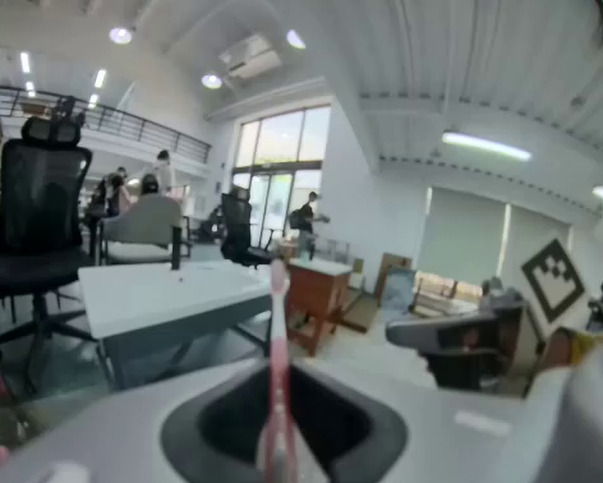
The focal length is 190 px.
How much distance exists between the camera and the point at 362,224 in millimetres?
4144

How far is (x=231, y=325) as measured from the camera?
1.758 feet

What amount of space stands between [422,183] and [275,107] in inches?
179.44

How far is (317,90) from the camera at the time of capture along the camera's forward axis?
4416 millimetres

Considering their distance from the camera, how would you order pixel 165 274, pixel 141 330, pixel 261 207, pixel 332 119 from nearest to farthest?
1. pixel 141 330
2. pixel 165 274
3. pixel 332 119
4. pixel 261 207

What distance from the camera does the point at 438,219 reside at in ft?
11.624

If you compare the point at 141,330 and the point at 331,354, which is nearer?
the point at 141,330

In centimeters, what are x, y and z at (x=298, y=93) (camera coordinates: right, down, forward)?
(1.3, -404.0, 469.1)

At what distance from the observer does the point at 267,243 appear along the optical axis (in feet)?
7.330

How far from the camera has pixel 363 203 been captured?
4.154 meters

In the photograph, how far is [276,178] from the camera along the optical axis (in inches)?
213.69

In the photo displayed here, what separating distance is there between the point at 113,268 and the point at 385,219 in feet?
14.018

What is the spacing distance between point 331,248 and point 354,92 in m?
2.764

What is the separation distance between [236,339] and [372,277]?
3666 millimetres

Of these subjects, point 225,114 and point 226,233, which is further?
point 225,114

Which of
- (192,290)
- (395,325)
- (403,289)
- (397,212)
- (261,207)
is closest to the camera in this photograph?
(395,325)

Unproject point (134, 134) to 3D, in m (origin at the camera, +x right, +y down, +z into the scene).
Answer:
(-4.443, -3.134, 3.881)

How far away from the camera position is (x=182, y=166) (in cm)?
535.1

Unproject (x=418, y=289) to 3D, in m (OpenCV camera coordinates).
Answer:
(2.368, 0.907, 3.565)

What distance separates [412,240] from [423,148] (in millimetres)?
1740

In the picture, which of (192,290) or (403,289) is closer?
(192,290)

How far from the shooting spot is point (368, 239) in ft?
13.394

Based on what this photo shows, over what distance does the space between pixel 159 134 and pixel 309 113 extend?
4423 millimetres
